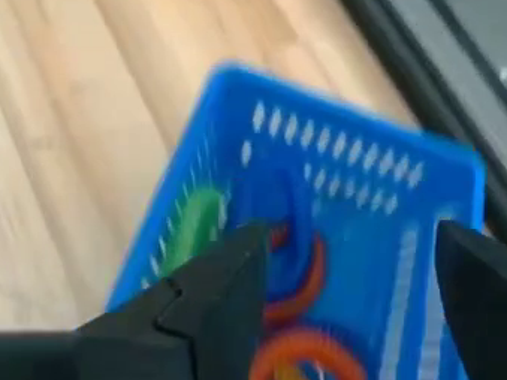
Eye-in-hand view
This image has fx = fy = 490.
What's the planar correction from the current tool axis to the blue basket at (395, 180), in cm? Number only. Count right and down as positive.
2.3, 2.8
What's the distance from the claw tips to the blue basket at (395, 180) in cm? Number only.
10.1
